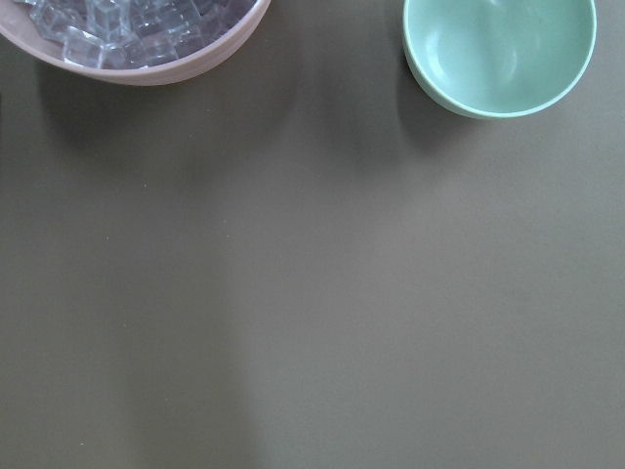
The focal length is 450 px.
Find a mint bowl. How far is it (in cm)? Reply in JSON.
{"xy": [499, 55], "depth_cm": 35.7}
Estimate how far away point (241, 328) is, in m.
0.352
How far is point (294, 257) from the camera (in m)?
0.355
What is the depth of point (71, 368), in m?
0.345
